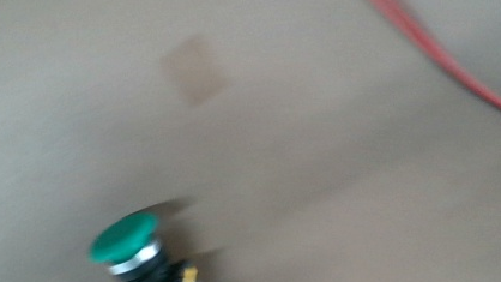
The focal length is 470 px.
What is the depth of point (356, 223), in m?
0.259
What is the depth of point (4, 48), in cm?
23.2
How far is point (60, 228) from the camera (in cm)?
26.8
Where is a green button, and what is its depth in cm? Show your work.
Position in the image: (131, 234)
Edges: (96, 261), (154, 215)
Apparent size = √((154 − 96)² + (261 − 215)²) = 74 px
Real size ≈ 3.7 cm
Distance = focal length × real size ÷ apparent size = 470 × 3.7 ÷ 74 = 23.5 cm
